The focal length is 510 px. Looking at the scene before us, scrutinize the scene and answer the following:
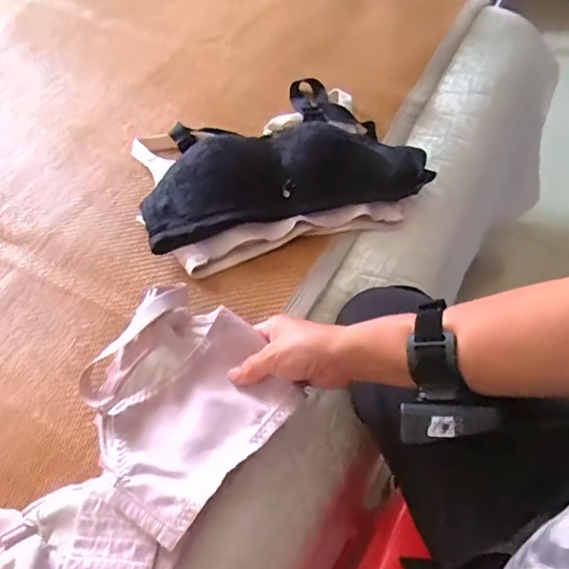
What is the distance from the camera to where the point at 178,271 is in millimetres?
561

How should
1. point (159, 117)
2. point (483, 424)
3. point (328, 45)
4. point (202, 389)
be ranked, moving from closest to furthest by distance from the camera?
1. point (483, 424)
2. point (202, 389)
3. point (159, 117)
4. point (328, 45)

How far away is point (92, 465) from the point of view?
1.459 feet

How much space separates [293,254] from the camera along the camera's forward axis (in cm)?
58.7

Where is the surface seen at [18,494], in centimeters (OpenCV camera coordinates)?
(-22.9, 18.0, 43.6)

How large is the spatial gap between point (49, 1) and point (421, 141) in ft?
2.367

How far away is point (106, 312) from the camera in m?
0.540

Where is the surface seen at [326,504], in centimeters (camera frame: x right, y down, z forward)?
(4.1, 21.5, 49.6)

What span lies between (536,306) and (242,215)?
0.341 meters

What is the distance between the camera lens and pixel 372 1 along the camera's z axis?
959 millimetres

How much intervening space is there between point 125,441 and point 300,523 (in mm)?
176

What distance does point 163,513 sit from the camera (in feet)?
1.266

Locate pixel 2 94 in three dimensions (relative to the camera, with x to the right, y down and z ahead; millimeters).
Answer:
(-435, -292, 782)

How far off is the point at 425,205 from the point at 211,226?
0.955 ft

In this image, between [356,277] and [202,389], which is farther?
[356,277]

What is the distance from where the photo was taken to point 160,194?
58.4 centimetres

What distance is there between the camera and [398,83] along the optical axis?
816 mm

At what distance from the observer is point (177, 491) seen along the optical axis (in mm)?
400

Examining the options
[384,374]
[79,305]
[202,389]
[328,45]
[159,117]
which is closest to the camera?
[384,374]

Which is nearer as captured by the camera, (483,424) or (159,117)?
(483,424)

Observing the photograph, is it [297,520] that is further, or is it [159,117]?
[159,117]

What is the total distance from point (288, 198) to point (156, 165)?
0.600 ft

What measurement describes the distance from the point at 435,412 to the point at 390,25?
775 mm
